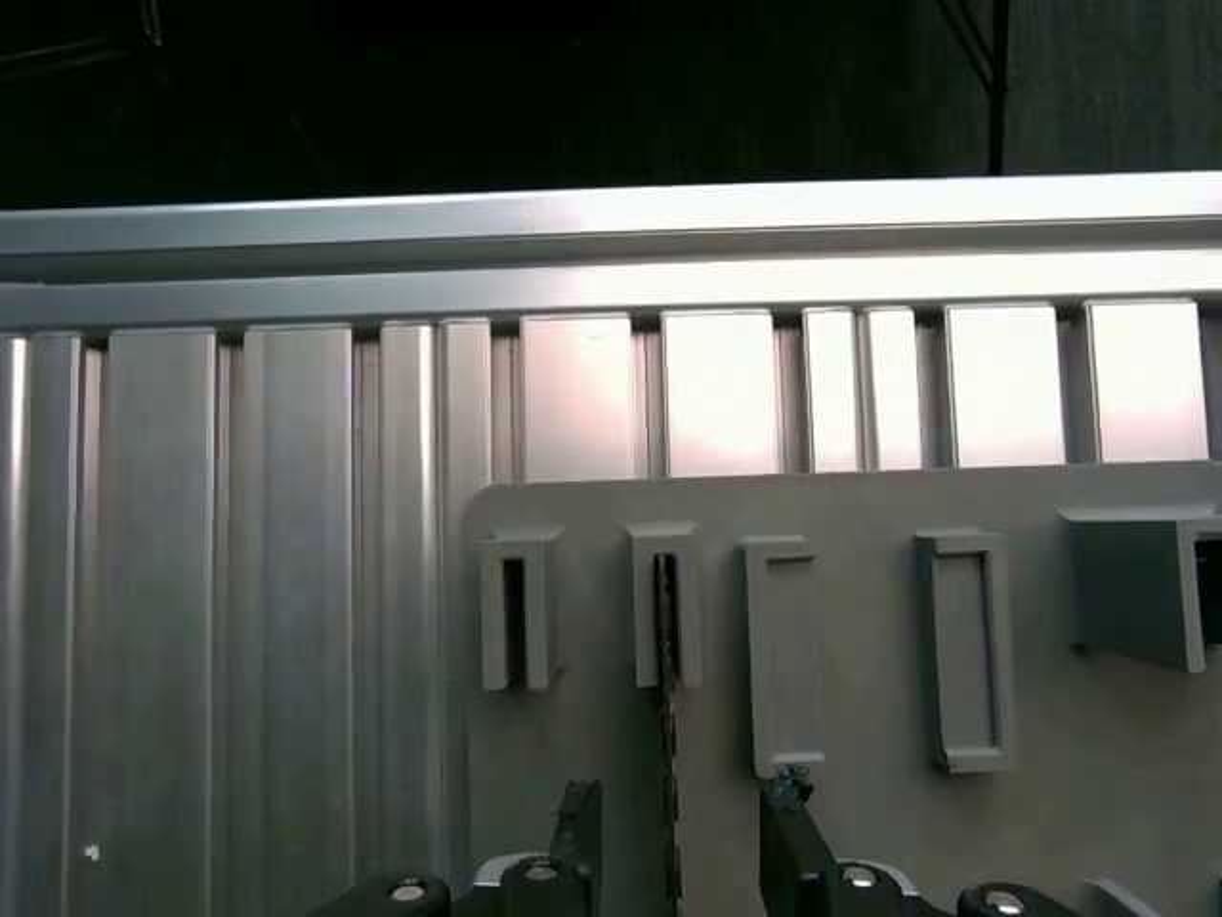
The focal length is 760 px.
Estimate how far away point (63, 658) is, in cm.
20.9
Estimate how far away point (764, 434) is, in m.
0.210
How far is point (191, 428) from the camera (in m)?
0.213
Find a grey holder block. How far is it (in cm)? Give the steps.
Pixel: (961, 564)
Edge pixels: (961, 530), (971, 770)
Size in pixels = sqrt((971 - 961)^2 + (770 - 530)^2) = 240 px
Physical size: about 6.0 cm
Depth = focal length * physical size / size in pixels = 760 * 6.0 / 240 = 19.0 cm
